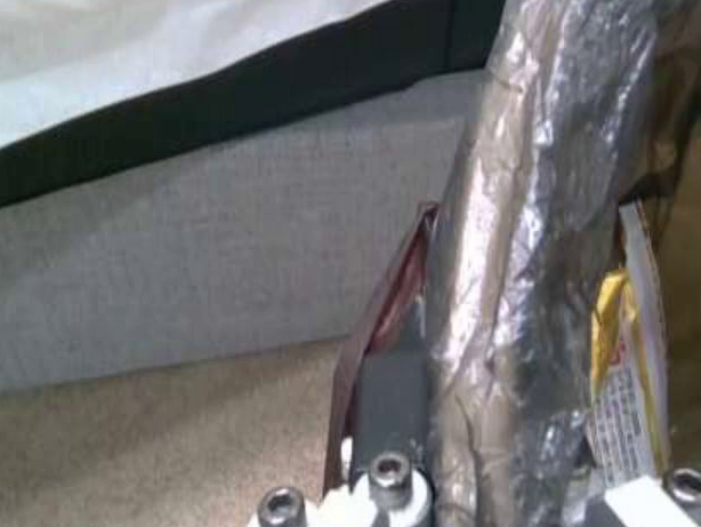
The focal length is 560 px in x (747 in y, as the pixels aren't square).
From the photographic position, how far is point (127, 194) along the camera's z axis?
407mm

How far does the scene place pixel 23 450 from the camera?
432mm

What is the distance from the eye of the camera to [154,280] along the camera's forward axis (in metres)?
0.452

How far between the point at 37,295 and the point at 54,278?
0.058 feet

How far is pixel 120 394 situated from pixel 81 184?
14.9cm

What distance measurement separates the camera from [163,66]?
313 millimetres

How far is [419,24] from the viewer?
426 mm

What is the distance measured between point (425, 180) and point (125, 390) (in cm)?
28.6

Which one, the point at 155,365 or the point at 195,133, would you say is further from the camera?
the point at 155,365

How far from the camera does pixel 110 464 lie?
43.5 cm

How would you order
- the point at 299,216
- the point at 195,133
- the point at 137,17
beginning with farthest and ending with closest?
the point at 299,216 > the point at 195,133 > the point at 137,17

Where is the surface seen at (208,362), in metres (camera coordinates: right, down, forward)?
(-0.127, 0.068, 0.508)

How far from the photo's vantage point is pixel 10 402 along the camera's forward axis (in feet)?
1.501

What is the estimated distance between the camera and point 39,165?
34.5cm

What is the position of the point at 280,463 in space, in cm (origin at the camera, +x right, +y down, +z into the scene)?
(-5.7, 12.3, 45.0)

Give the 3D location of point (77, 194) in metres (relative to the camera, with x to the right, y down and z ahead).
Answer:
(-0.185, -0.034, 0.394)

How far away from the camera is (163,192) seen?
1.362ft

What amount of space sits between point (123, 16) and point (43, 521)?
279mm

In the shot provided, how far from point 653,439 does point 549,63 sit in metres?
0.134

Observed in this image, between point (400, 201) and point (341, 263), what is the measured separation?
6.5cm

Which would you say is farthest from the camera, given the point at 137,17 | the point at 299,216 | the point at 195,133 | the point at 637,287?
the point at 299,216

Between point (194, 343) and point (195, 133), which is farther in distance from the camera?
point (194, 343)

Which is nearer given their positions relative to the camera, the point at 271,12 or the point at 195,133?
the point at 271,12
